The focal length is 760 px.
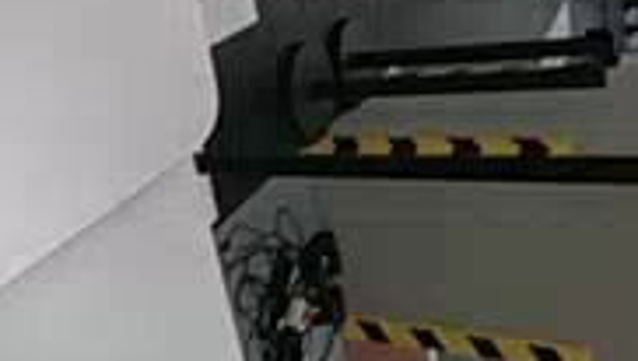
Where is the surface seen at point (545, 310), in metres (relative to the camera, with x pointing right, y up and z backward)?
(0.663, -0.376, -2.398)

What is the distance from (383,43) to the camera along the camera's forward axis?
3.145 metres

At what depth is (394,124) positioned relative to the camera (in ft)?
8.829

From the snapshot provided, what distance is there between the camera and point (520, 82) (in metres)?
2.140

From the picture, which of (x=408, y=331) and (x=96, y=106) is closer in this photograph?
(x=96, y=106)

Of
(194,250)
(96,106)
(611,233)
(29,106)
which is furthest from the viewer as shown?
(611,233)

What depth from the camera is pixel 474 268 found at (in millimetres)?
2455

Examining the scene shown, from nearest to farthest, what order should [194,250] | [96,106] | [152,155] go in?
[96,106] < [152,155] < [194,250]

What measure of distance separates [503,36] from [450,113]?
2815 mm

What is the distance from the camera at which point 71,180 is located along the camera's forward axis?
0.458m

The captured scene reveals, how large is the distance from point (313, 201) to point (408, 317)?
483 millimetres

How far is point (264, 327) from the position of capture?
223.6cm

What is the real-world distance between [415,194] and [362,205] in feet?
0.608

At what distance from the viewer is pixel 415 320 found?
258.2 centimetres

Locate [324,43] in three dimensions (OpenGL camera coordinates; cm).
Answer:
(1.4, 47.6, -261.8)

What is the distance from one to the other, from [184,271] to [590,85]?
1.700m

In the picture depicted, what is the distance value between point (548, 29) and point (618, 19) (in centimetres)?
721.6

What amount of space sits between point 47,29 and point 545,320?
2197 mm

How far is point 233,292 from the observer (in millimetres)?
2095

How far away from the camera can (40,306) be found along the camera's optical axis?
19.70 inches

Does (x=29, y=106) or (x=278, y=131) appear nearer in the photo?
(x=29, y=106)

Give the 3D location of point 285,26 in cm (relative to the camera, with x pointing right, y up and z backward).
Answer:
(-10.7, 48.4, -234.7)

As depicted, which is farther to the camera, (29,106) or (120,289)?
(120,289)
